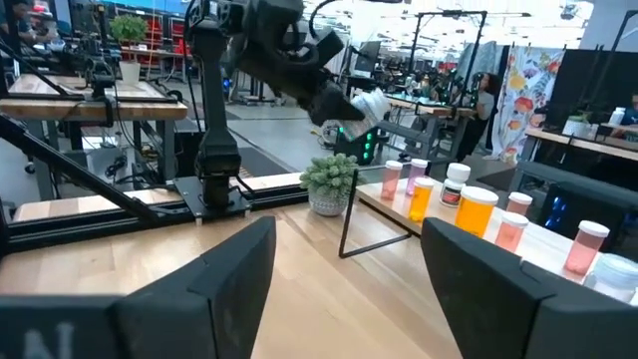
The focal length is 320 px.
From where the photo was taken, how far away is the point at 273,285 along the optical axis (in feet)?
1.73

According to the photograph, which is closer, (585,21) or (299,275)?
(299,275)

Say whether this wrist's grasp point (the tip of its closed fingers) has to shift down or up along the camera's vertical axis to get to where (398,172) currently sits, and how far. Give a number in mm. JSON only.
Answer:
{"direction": "up", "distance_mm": 31}

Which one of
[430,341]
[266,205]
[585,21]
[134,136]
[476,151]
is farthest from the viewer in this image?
[476,151]

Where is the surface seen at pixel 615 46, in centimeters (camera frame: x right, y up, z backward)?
(310.0, 137.9, -335.3)

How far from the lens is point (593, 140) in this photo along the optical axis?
2587mm

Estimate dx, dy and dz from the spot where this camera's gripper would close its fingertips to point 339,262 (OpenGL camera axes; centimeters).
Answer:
(3.2, -13.6, -49.9)

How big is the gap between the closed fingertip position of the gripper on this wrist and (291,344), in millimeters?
373

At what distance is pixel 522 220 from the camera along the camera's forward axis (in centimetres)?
37.5

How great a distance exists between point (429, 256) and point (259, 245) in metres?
0.05

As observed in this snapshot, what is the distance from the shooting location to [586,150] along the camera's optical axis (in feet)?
8.74

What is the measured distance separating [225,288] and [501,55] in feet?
16.57

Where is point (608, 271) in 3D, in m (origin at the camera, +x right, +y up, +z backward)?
(0.285, -0.090, -0.315)

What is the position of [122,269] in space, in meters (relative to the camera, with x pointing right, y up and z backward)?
(-0.309, -0.143, -0.514)

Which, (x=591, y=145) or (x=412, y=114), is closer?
(x=591, y=145)

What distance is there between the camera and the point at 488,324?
0.240 feet

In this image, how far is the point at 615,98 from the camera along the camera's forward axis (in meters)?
2.97

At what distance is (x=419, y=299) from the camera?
0.54 m

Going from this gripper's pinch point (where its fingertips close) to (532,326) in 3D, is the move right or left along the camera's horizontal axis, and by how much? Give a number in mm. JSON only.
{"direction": "right", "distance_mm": 30}

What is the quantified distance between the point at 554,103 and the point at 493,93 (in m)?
0.97

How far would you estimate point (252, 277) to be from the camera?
0.09 m

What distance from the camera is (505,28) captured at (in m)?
4.09

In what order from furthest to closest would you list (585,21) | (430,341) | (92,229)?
1. (585,21)
2. (92,229)
3. (430,341)

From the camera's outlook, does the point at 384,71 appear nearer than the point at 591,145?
No

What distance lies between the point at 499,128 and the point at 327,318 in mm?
4604

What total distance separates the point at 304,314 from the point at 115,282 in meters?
0.29

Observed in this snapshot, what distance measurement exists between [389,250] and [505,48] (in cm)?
455.5
